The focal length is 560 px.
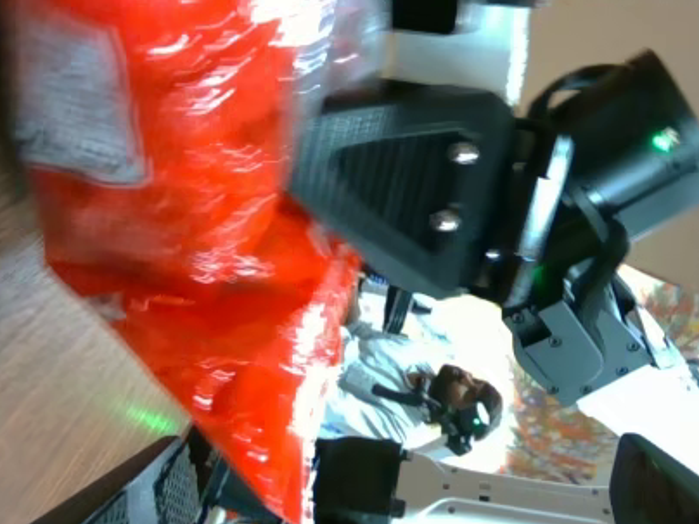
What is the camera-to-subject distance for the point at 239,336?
10.6cm

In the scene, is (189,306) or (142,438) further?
(142,438)

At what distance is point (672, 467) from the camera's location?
0.07 m

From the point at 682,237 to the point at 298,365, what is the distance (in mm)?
832

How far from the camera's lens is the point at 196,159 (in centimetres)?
8.8

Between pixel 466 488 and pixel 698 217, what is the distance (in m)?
0.57

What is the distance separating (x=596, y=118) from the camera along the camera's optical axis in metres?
0.23

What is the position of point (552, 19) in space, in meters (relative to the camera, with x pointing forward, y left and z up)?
(0.628, -0.236, 0.280)

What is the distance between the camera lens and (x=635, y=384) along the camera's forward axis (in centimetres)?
29.3

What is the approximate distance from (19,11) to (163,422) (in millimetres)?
272

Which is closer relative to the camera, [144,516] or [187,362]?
[144,516]

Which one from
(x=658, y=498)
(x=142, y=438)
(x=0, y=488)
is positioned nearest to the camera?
(x=658, y=498)

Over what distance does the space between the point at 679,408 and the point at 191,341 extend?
11.79 inches

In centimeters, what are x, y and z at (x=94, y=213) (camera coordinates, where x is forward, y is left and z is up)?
(9.8, 4.2, 0.8)

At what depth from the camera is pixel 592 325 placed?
10.61 inches

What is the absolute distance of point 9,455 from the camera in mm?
146

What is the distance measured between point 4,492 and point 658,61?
0.26 metres

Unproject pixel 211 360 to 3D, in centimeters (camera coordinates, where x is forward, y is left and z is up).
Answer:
(10.4, 2.5, -1.8)

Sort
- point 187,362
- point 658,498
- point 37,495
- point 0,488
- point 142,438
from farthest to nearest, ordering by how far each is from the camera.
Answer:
1. point 142,438
2. point 37,495
3. point 0,488
4. point 187,362
5. point 658,498

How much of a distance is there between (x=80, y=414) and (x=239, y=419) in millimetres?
102

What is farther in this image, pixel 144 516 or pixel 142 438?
pixel 142 438

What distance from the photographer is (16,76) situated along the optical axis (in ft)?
0.28

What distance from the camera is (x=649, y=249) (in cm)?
79.9
